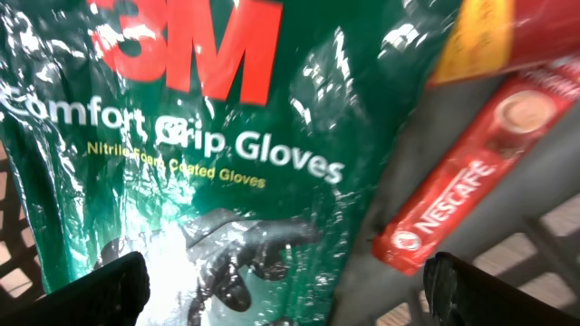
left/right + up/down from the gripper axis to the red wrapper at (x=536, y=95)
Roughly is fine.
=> The gripper should go 10 cm right and 4 cm up.
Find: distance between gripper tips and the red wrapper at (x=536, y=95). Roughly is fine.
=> Close to 12 cm.
